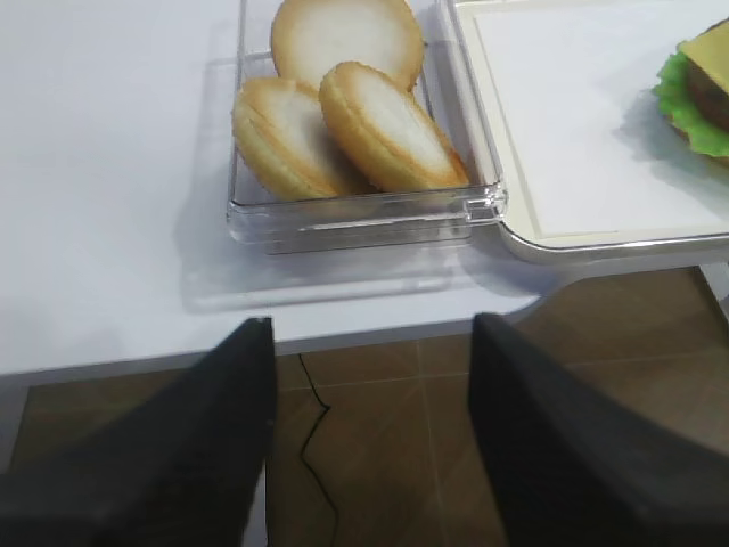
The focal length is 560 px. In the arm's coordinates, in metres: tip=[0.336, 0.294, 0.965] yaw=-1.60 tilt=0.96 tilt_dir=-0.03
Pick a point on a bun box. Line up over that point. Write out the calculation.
Bun box: pixel (353, 212)
Where the gripper would land: (369, 495)
Error right in the picture ≈ -0.005 m
Error up in the picture ≈ 0.115 m
Picture right, in the arm's axes = (cos(yaw), sin(yaw)) = (cos(-1.60), sin(-1.60)) = (-0.029, -1.000)
Picture up, in the arm's axes = (-sin(yaw), cos(yaw)) = (1.000, -0.029)
Move = error right × picture right + error up × picture up = -0.005 × (-0.029, -1.000) + 0.115 × (1.000, -0.029) = (0.115, 0.002) m
Goal = tip + move = (0.336, 0.294) + (0.115, 0.002) = (0.451, 0.296) m
Distance to move = √(0.115² + 0.002²) = 0.115 m
Lined up already (within 0.02 m)? 0.115 ≥ 0.02, so no
